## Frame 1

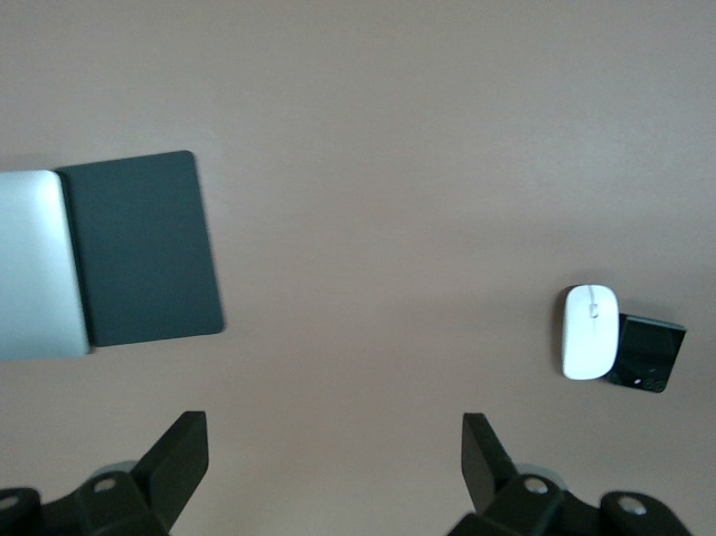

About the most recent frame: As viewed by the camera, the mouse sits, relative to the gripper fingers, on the right.
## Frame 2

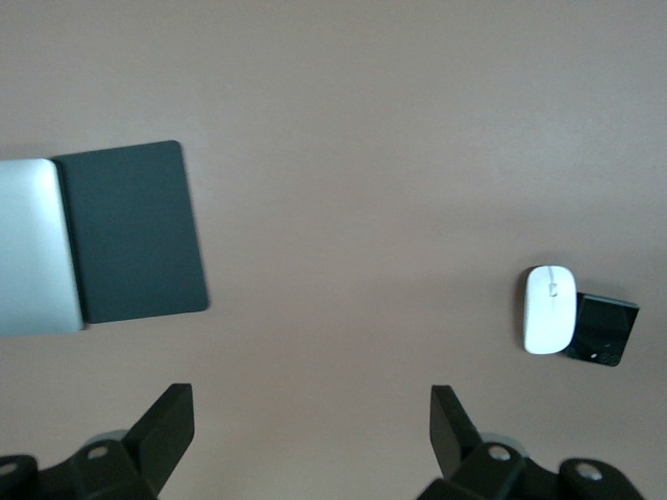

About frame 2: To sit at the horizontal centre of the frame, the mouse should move left.
